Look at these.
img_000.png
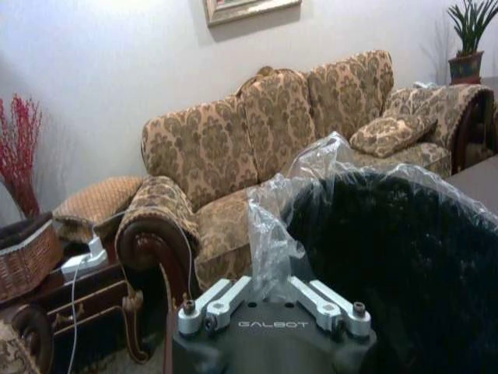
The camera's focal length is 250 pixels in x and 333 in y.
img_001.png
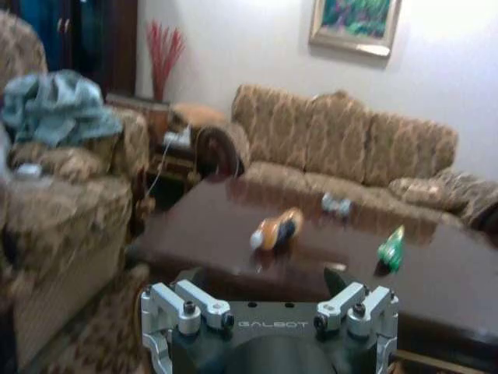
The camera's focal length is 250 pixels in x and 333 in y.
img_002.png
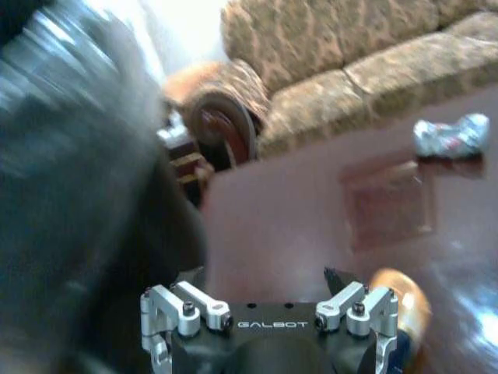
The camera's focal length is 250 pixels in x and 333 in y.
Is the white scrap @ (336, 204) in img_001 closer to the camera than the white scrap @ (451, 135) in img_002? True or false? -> false
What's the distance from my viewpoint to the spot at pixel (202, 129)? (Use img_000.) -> 1.82 meters
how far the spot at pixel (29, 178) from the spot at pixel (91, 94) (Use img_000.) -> 0.60 meters
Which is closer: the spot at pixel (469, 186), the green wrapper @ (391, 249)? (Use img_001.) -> the green wrapper @ (391, 249)
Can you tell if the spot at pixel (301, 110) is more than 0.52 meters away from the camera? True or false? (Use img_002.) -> true
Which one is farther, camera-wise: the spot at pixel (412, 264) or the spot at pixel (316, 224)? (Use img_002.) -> the spot at pixel (316, 224)
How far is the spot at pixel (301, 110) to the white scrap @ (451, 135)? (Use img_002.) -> 0.80 meters
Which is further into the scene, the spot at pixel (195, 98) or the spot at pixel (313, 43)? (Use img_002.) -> the spot at pixel (313, 43)
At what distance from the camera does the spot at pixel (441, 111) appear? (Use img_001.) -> 2.52 meters
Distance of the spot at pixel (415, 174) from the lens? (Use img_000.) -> 0.30 meters
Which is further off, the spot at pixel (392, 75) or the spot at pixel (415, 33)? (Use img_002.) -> the spot at pixel (415, 33)
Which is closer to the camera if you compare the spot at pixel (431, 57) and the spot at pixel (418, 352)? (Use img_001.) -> the spot at pixel (418, 352)
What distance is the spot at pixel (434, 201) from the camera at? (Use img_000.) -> 0.28 meters
